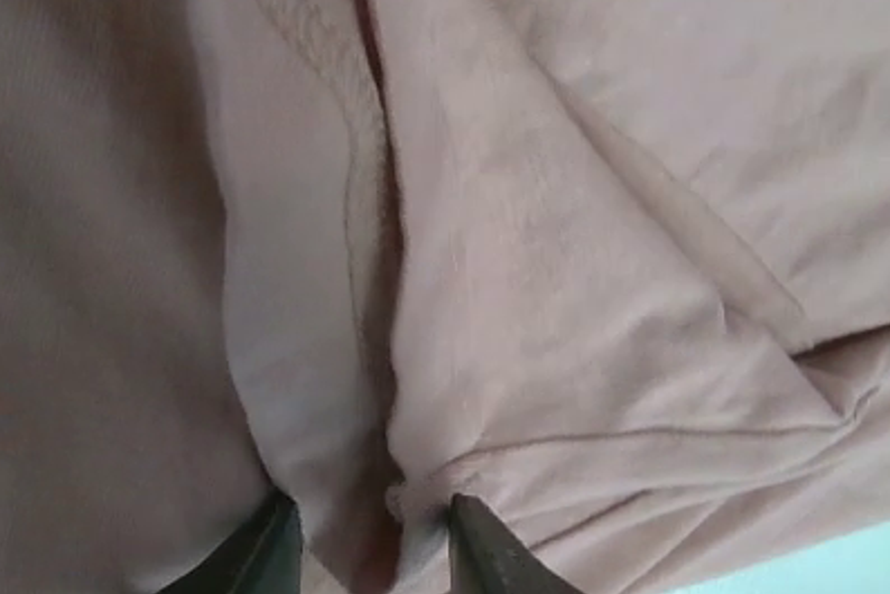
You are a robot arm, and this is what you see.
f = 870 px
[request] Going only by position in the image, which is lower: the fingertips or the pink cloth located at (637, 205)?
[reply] the fingertips
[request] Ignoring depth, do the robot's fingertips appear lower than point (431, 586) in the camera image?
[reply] no
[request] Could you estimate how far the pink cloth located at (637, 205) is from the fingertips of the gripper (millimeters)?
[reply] 70
